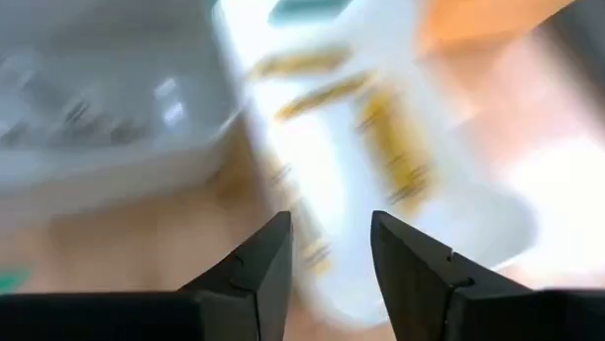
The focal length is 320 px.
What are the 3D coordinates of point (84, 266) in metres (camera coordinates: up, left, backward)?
(-0.056, 0.128, -0.189)

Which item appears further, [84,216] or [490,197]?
[490,197]

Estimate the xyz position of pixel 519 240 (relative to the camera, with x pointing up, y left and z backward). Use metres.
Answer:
(-0.056, -0.175, -0.254)

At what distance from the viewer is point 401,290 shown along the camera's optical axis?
80 millimetres

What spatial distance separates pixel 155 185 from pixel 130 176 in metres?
0.025

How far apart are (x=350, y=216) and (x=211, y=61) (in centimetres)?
15.6

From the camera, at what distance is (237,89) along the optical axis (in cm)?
16.1

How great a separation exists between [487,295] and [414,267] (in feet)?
0.062

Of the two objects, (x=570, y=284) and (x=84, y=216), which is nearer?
(x=84, y=216)

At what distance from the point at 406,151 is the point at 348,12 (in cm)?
11.2

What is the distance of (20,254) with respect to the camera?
185 mm

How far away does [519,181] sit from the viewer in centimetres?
27.4

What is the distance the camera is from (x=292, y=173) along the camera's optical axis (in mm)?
232

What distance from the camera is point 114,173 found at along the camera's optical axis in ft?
0.527

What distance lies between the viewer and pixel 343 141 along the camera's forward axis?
0.249 meters

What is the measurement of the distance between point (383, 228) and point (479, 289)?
34 millimetres

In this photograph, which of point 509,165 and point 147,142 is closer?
point 147,142

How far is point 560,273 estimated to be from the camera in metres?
0.251

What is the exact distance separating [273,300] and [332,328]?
0.155 metres

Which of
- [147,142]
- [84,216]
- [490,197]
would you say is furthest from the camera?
[490,197]

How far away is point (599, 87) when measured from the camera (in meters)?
0.332

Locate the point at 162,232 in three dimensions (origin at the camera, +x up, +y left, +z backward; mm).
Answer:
(-39, 88, -203)

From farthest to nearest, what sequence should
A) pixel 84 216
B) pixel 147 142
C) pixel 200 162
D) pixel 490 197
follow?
pixel 490 197
pixel 147 142
pixel 84 216
pixel 200 162
